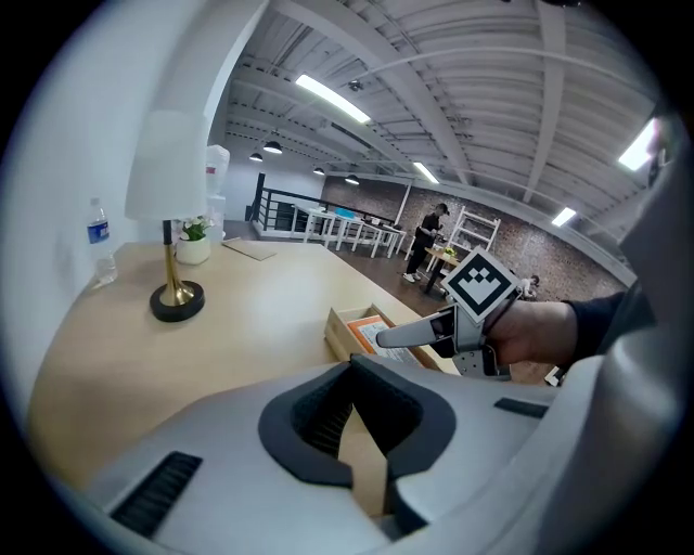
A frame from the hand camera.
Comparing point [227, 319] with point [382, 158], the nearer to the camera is point [227, 319].
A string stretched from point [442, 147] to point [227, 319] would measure three hundred eighty centimetres.
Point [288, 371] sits twenty-five centimetres from the camera.
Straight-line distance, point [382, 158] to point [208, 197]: four hundred ninety-one centimetres.
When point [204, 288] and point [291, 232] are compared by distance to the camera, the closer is point [204, 288].
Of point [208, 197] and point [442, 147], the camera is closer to point [208, 197].
